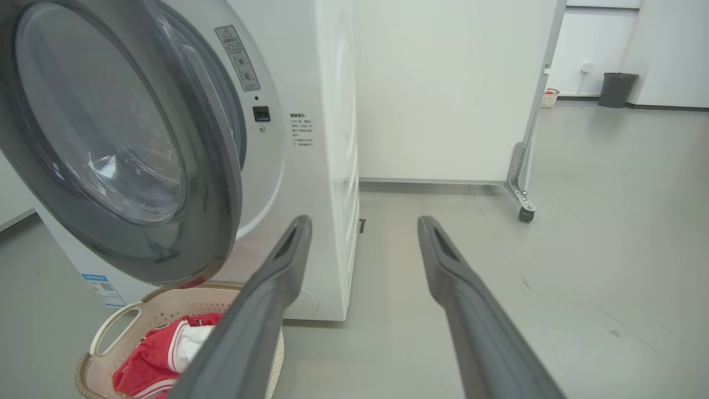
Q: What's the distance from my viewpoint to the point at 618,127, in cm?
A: 192.8
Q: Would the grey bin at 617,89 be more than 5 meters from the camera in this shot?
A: No
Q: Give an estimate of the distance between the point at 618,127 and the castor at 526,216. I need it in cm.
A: 183.7
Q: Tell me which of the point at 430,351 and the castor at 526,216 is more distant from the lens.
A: castor at 526,216
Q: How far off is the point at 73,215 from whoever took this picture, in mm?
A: 433
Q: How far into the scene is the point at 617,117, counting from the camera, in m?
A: 2.224
